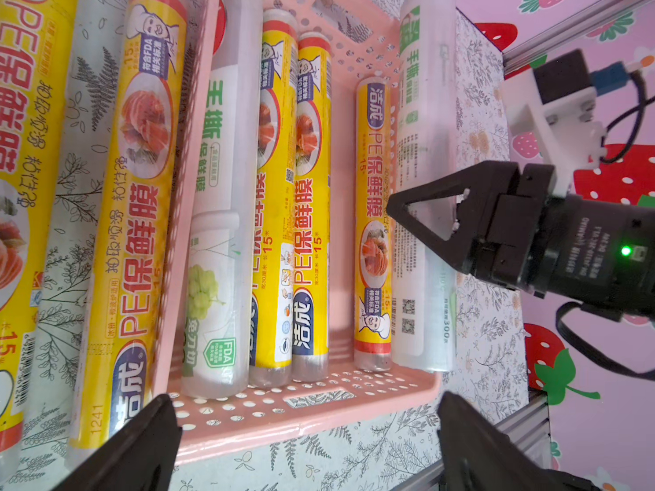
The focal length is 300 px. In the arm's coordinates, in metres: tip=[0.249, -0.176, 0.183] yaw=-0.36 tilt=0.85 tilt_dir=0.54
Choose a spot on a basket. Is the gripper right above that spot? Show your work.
Basket: pixel (248, 420)
Where the gripper would land: (202, 343)
Error right in the image ≈ 0.022 m
Error up in the image ≈ -0.042 m
Image right, in the arm's axes = (cos(yaw), sin(yaw)) = (cos(-0.36), sin(-0.36)) = (0.936, -0.352)
Image up, in the arm's axes = (-sin(yaw), cos(yaw)) = (0.352, 0.936)
Move = error right · image right + error up · image up = 0.022 · (0.936, -0.352) + (-0.042) · (0.352, 0.936) = (0.006, -0.047) m
Target = tip + move = (0.249, -0.176) + (0.006, -0.047) = (0.255, -0.223) m
Distance to move = √(0.006² + (-0.047)²) = 0.047 m
Lined up (within 0.02 m)? 0.047 ≥ 0.02, so no
